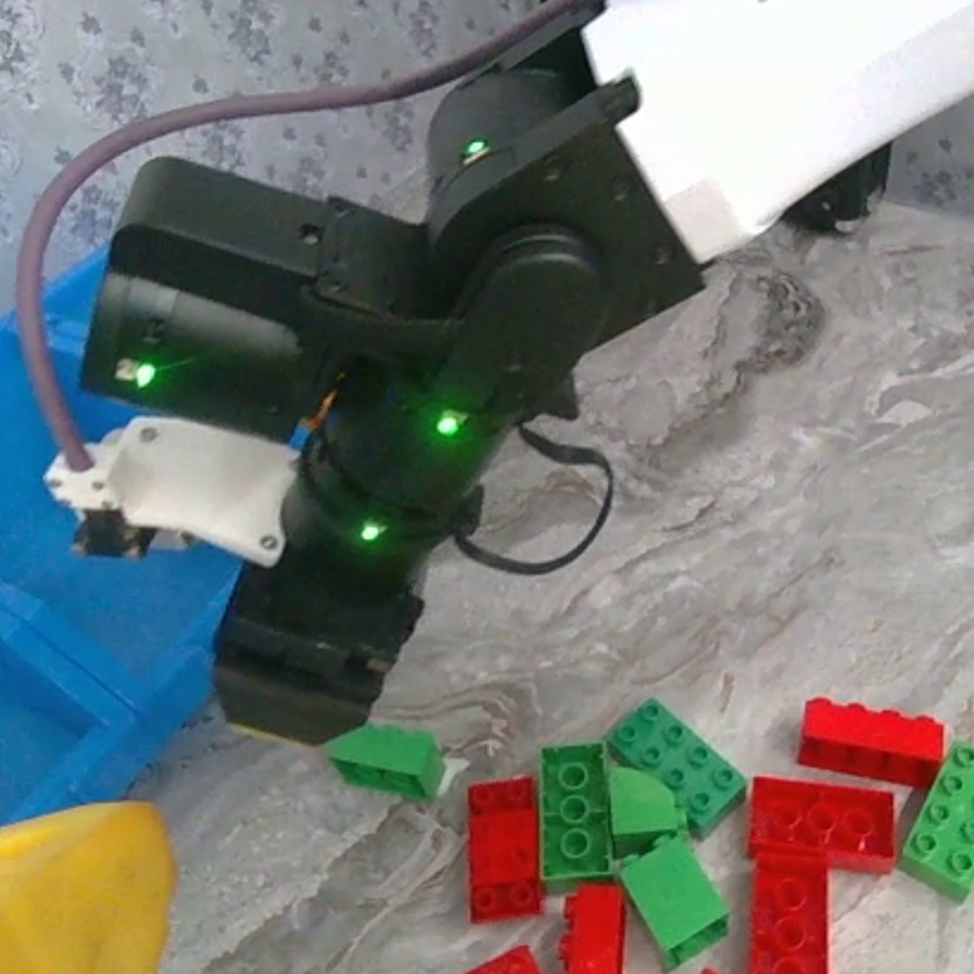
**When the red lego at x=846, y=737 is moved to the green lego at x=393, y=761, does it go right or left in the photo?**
left

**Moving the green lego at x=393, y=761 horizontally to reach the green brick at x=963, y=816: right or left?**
right

